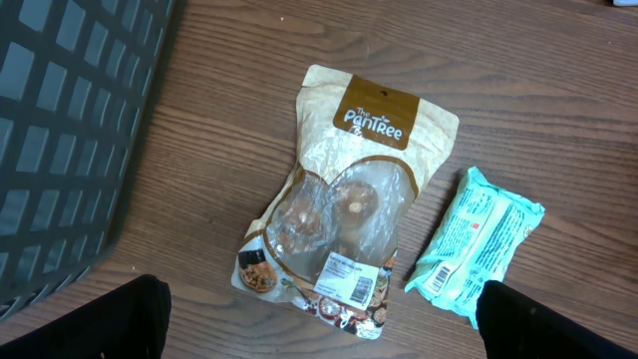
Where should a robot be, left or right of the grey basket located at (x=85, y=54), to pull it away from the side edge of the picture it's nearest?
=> right
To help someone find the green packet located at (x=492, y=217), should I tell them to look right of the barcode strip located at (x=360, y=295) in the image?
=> yes
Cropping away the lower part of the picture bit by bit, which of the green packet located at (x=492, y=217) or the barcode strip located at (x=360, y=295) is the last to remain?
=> the green packet
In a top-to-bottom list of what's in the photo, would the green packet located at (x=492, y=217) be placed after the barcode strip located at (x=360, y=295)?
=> no
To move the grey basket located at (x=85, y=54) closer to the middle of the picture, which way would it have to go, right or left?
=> right
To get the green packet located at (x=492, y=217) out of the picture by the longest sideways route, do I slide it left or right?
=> left
